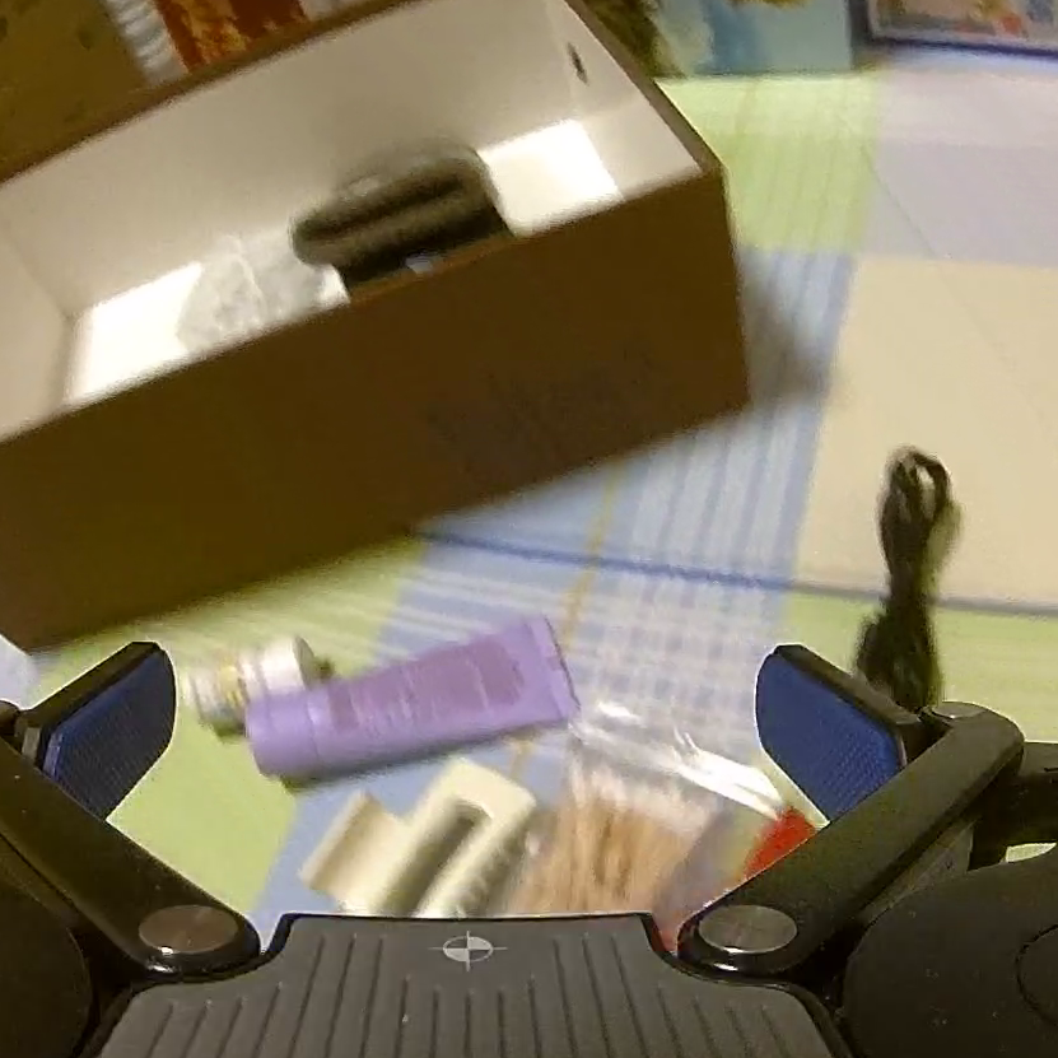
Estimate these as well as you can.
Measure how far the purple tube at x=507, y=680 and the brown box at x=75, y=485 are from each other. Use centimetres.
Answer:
16.9 cm
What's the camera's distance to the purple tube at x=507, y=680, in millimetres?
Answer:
319 mm
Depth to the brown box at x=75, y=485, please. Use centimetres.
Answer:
32.6 cm
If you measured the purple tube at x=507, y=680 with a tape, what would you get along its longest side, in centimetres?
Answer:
11.1 cm
